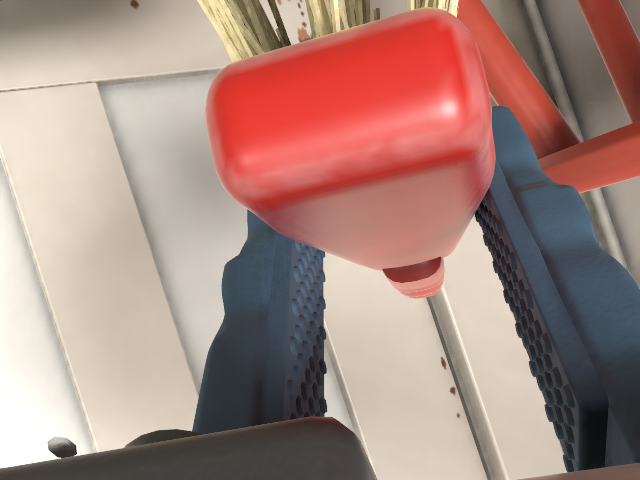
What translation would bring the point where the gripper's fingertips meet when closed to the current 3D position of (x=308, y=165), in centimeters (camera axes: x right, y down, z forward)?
(0.0, 0.5, -8.4)

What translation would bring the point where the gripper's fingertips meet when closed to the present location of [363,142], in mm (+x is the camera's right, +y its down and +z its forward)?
(5, 3, -85)

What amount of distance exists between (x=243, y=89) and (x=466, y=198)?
3.8 cm

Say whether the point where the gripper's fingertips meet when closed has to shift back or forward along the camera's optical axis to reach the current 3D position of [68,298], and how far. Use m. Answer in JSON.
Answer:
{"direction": "forward", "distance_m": 0.275}

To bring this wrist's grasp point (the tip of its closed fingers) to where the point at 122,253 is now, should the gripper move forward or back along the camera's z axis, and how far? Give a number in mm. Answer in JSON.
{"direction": "forward", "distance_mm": 301}

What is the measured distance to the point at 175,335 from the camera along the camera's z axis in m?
0.446

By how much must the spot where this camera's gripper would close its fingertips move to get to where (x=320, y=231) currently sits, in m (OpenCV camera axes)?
(0.002, 0.011, -0.056)

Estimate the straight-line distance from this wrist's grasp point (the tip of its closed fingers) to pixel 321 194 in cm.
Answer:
8.1

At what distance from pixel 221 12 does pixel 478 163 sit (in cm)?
3.4

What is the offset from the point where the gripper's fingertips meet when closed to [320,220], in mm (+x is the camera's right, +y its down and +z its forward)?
(2, 10, -66)

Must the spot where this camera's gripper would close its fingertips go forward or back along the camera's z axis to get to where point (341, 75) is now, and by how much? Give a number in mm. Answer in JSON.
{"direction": "back", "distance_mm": 85}

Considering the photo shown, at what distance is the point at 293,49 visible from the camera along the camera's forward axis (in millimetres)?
54

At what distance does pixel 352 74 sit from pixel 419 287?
172mm

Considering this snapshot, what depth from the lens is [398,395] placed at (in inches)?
21.33

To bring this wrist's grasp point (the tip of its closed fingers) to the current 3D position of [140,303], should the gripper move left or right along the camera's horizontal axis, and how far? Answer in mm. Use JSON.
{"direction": "left", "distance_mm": 139}

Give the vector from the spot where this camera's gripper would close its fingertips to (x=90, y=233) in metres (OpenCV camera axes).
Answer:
(-0.174, 0.007, 0.292)

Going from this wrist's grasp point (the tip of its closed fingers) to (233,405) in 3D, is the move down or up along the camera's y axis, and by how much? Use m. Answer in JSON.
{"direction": "down", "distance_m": 0.035}

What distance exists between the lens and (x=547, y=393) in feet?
0.270

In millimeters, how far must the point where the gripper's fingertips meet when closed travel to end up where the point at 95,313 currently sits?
335

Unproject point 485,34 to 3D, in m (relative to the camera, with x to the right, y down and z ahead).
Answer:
(0.128, -0.159, 0.433)
